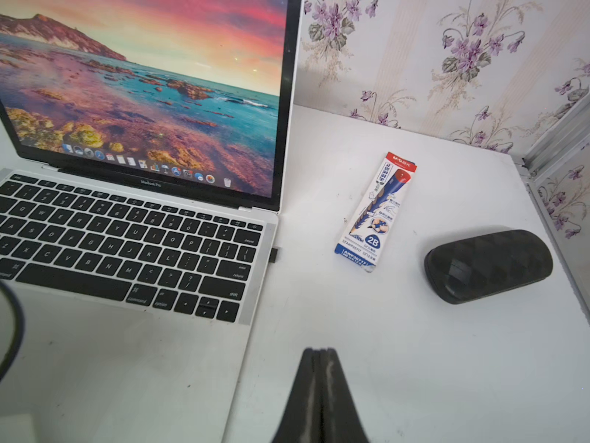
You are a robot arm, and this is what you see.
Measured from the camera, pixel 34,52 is 24 centimeters away.
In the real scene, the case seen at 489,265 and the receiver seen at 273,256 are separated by 23 centimeters, point to point.
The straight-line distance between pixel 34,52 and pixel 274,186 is 24 centimeters.
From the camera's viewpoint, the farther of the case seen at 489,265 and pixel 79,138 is pixel 79,138.
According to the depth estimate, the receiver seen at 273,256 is 27 centimeters from the camera.
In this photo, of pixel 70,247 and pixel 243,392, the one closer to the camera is pixel 243,392.
